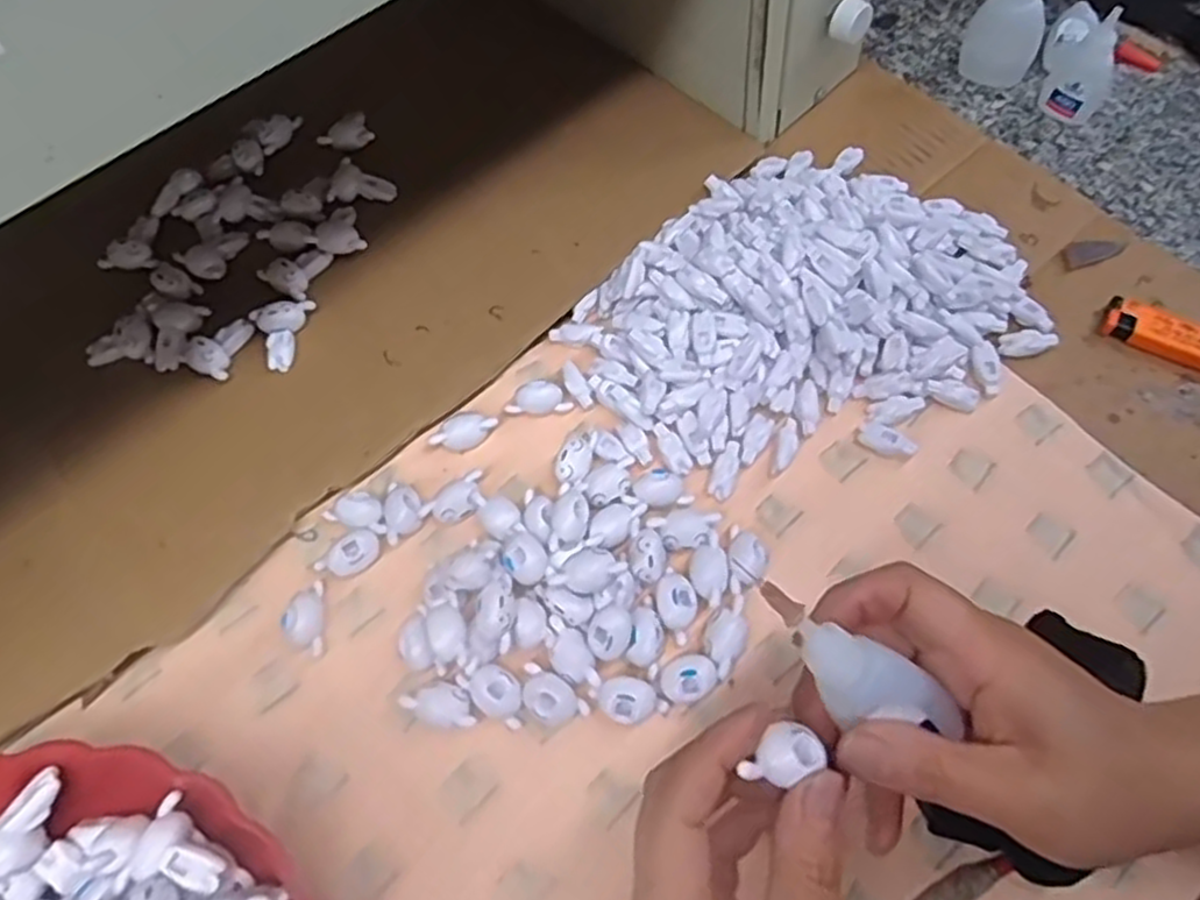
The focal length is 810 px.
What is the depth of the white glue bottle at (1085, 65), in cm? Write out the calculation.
Opposite edges: (1092, 14), (1079, 123)
Physical size ≈ 6.9 cm
Size in pixels = √((1092 − 1079)² + (123 − 14)²) = 110 px
Distance = focal length × physical size / size in pixels = 810 × 6.9 / 110 = 50.8 cm
